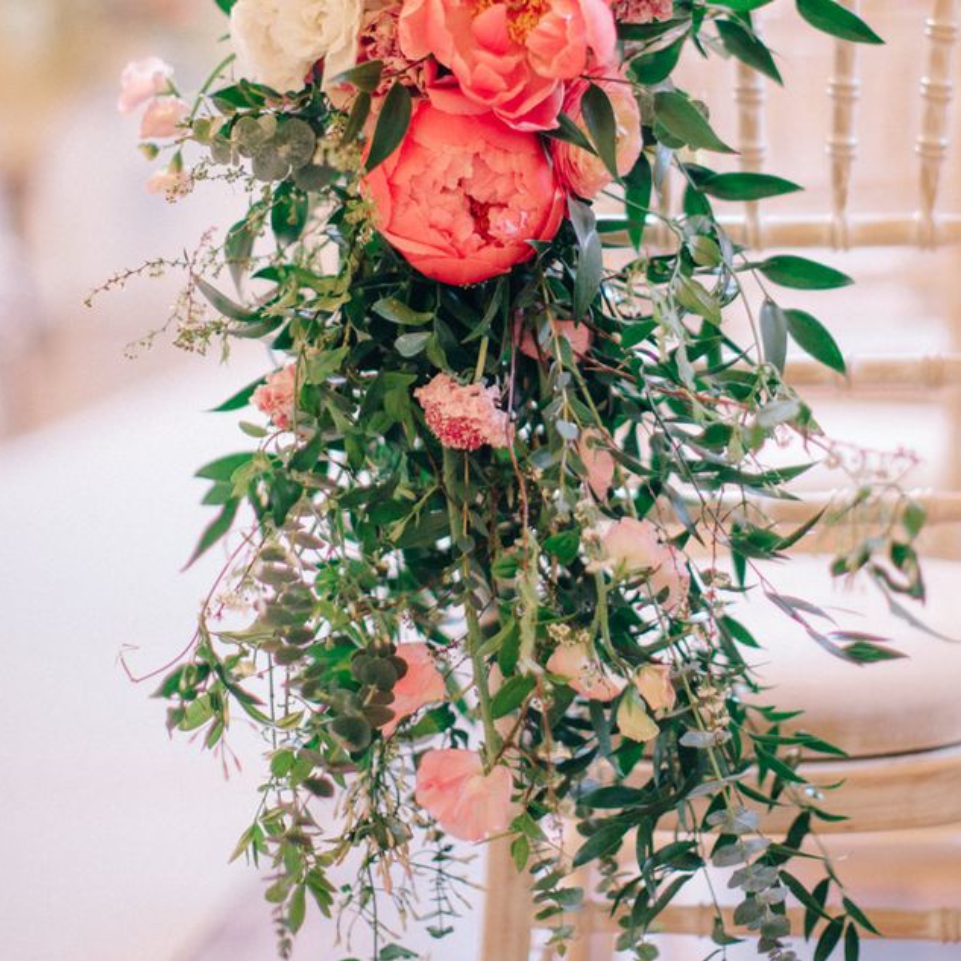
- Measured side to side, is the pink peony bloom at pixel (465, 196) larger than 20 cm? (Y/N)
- N
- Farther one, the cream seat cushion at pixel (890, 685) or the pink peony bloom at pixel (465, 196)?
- The cream seat cushion
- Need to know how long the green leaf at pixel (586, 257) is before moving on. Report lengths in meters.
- ~0.060 m
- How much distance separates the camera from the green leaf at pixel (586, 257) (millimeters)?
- ~1096 mm
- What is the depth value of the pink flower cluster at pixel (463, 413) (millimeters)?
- ~1076 mm
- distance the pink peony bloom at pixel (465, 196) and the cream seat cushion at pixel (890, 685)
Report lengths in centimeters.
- ~50.3 cm
